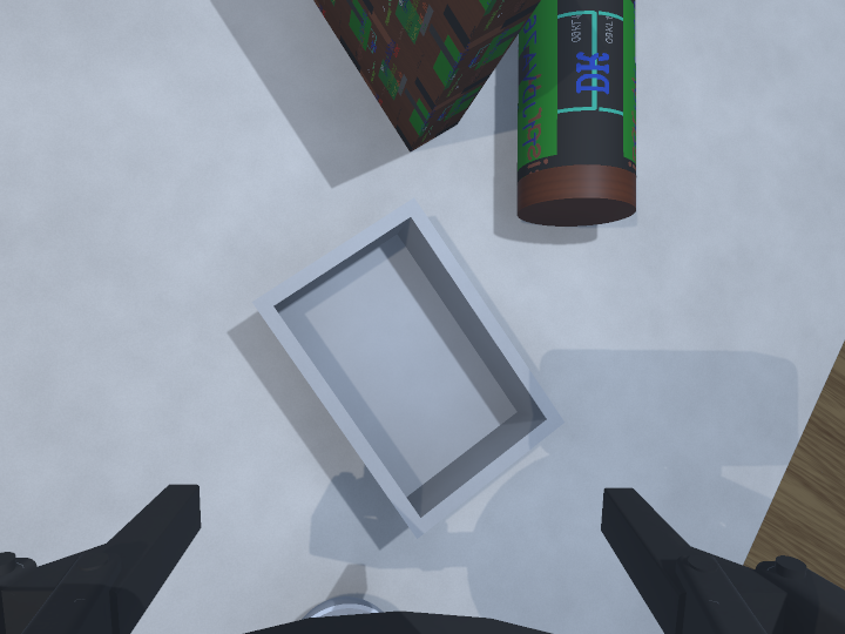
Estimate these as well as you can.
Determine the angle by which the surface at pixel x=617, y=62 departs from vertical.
74°.

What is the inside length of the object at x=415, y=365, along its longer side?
0.109 m.

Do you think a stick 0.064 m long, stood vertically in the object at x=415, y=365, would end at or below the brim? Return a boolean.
False

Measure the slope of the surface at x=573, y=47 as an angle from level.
28°.

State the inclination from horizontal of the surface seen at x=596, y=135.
7°.

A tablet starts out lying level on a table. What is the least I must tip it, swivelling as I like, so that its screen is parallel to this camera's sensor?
12°.

